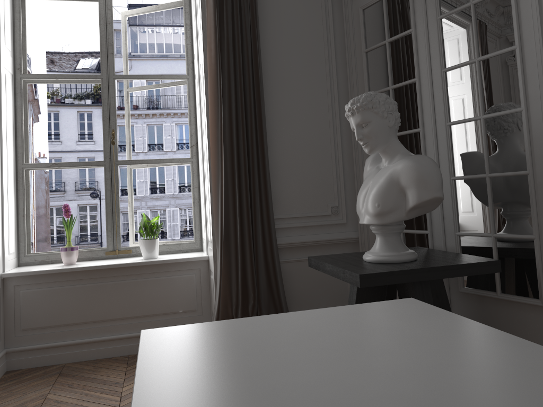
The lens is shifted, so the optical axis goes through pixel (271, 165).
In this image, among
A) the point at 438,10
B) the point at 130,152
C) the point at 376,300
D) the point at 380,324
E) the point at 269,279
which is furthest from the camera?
the point at 130,152

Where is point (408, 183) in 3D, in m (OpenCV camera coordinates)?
(0.68, 0.09, 2.32)

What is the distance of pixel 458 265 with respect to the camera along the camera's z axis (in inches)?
88.5

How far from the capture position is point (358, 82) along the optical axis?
3.59 metres

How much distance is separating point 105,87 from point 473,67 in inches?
112

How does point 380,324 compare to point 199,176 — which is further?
point 199,176

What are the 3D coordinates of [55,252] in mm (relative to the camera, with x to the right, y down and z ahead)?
(-1735, 701, 3772)

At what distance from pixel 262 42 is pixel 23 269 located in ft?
8.15

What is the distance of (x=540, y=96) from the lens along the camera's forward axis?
2.37 m

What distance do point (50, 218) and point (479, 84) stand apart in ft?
18.6

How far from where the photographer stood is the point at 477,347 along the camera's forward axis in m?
1.08

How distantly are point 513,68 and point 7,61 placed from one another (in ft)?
11.6

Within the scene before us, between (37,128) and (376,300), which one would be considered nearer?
(376,300)

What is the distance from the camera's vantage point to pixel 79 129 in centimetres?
657

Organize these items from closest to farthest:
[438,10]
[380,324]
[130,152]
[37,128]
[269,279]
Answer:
1. [380,324]
2. [438,10]
3. [269,279]
4. [130,152]
5. [37,128]

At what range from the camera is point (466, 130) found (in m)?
2.75

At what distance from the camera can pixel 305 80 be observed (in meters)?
3.68

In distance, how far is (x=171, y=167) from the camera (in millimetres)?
6848

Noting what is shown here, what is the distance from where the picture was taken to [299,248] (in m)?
3.56

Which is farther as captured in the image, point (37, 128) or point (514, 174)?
point (37, 128)

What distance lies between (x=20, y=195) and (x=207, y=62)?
1852 mm

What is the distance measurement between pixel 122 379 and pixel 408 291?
194 centimetres

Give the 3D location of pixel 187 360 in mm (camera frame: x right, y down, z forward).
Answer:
(-198, 459, 1103)
